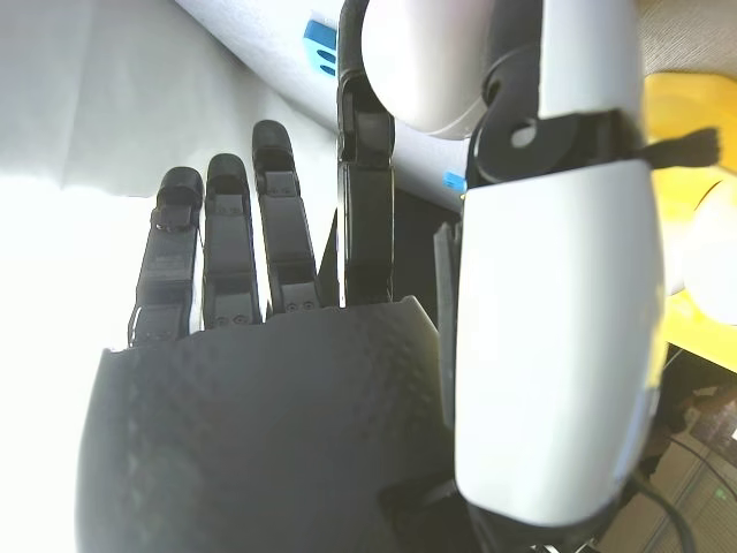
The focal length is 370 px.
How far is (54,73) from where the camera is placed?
0.20 metres

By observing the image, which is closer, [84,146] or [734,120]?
[734,120]

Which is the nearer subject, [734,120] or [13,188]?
[734,120]

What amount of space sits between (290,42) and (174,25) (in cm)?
11.2

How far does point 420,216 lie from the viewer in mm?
752

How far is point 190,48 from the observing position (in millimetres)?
278

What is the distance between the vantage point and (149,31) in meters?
0.24

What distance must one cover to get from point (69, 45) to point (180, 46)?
3.33 inches

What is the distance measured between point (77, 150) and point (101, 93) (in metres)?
0.04

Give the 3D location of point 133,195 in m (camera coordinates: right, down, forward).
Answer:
(-0.192, -0.082, 0.289)

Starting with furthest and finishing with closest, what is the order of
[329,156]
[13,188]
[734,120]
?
[329,156] → [13,188] → [734,120]

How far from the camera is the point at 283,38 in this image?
218 mm

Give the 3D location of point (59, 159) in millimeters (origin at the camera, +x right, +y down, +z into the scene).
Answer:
(-202, -89, 226)

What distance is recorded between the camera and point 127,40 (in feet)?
0.76

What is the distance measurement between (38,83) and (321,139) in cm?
28.8

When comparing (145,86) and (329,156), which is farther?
(329,156)

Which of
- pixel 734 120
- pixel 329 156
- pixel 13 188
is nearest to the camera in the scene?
pixel 734 120

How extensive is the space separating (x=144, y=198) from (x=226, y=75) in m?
0.13

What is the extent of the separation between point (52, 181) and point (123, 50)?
100mm

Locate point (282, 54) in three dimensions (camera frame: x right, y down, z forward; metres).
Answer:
(-0.060, -0.166, 0.246)

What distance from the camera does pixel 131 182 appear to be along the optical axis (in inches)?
11.14

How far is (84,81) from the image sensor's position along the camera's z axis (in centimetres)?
21.9

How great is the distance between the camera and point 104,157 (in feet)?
0.83
